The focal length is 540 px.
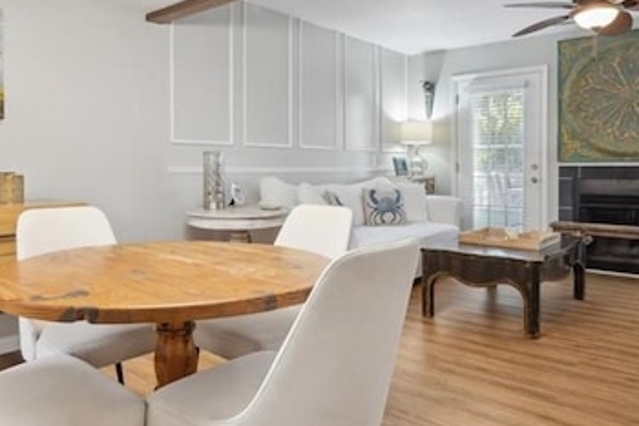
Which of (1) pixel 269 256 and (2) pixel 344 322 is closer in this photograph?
(2) pixel 344 322

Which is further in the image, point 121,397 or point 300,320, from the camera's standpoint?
point 121,397

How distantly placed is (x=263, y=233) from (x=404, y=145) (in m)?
2.67

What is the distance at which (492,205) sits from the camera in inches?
242

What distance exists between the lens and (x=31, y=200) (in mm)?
3039

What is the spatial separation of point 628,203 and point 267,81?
11.6 ft

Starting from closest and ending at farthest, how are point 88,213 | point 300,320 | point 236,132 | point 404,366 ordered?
point 300,320 → point 88,213 → point 404,366 → point 236,132

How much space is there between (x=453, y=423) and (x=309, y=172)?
9.95 feet

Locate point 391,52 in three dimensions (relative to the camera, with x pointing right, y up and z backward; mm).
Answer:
(800, 1838, -6093)

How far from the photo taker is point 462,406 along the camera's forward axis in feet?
8.06

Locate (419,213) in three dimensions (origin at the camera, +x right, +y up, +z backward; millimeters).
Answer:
(881, 14, -4988)

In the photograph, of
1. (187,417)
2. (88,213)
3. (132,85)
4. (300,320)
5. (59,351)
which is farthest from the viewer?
(132,85)

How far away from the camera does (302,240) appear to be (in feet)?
7.75

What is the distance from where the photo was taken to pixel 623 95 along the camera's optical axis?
17.0 feet

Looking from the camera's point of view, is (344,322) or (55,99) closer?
(344,322)

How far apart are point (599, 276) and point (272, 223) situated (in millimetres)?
3316

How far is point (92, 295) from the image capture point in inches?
49.0

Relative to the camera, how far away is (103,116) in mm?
3370

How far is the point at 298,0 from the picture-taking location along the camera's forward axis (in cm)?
415

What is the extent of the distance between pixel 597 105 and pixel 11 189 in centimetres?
508

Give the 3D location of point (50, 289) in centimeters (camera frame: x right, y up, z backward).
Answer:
(-67, -19, -129)

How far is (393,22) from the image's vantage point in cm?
482

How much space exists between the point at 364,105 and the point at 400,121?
0.75 m
